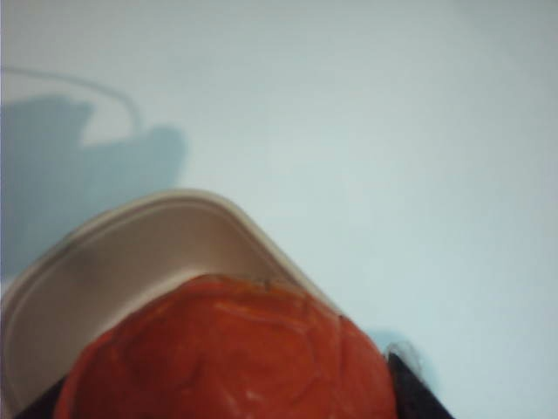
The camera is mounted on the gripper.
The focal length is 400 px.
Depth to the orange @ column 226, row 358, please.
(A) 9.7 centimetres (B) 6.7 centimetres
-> (B)
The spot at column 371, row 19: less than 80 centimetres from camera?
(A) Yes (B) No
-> (A)
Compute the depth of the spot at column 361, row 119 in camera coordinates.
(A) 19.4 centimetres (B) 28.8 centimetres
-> (B)
